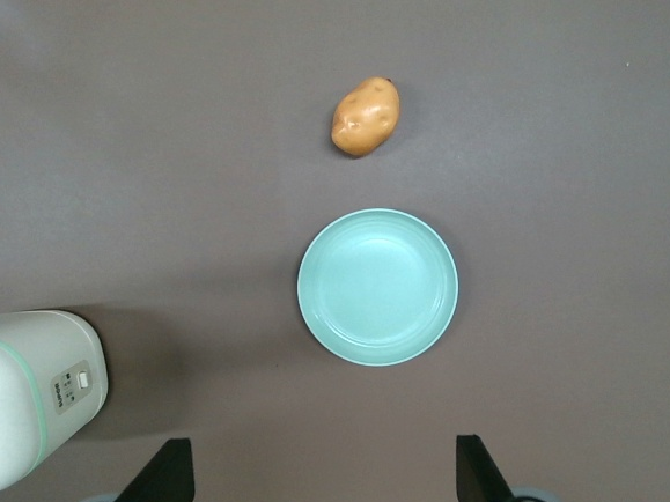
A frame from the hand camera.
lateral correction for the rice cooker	left
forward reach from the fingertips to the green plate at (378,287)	16.4 inches
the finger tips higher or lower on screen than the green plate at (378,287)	lower
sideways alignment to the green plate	right: 1.4 inches
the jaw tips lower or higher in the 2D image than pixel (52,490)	higher
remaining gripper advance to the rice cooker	11.1 inches
